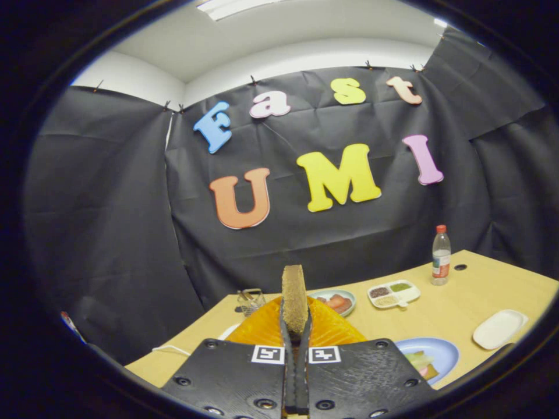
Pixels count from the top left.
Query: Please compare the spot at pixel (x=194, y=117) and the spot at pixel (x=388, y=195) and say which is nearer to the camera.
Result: spot at pixel (x=388, y=195)
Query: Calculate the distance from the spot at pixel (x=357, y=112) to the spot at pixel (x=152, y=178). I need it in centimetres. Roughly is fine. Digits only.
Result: 116
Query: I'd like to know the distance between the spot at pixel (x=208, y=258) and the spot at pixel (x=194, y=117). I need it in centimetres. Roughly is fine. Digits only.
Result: 99
